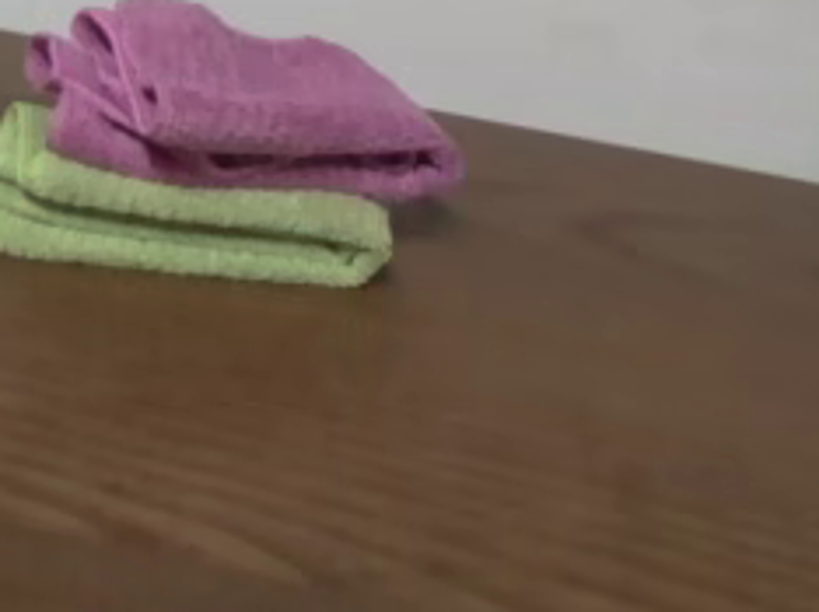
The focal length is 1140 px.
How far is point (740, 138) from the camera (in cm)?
63.1
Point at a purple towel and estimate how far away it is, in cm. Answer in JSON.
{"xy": [204, 106], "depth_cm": 42.0}
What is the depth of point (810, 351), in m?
0.464
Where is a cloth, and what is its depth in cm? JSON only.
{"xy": [85, 215], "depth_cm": 43.8}
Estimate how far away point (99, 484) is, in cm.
34.6
